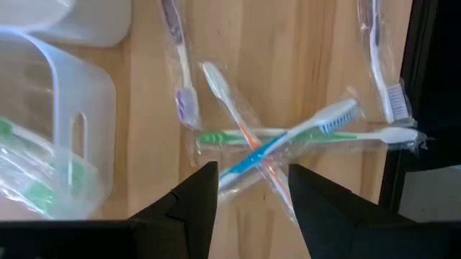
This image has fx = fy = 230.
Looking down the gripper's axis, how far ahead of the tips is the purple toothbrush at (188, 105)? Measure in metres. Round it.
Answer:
0.09 m.
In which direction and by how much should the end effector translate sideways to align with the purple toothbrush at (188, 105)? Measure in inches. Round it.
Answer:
Left: 2 in.
